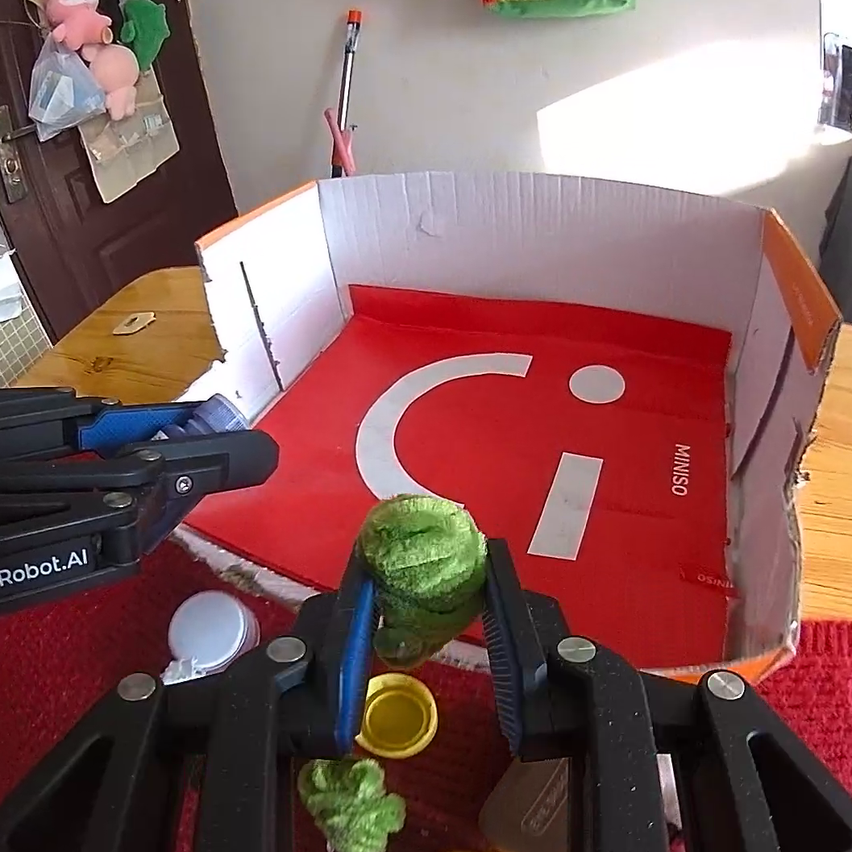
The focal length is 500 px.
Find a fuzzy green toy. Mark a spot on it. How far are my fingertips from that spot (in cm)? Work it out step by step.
Where the fingertips would meet: at (431, 564), depth ≈ 12.9 cm
Fuzzy green toy: at (421, 558), depth ≈ 9.7 cm
Ahead = object depth − fingertip depth = 9.7 − 12.9 = -3.2 cm
Right of the fingertips ≈ -0.2 cm
Down from the fingertips ≈ -1.0 cm
Distance = √(ahead² + right² + down²) = √((-3.2)² + (-0.2)² + (-1.0)²) = 3.4 cm
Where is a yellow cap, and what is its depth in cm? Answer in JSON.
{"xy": [400, 715], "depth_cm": 15.6}
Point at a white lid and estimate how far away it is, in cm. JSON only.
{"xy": [212, 625], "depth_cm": 18.0}
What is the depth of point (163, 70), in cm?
107.7
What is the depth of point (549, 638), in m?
0.08
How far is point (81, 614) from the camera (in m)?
0.20
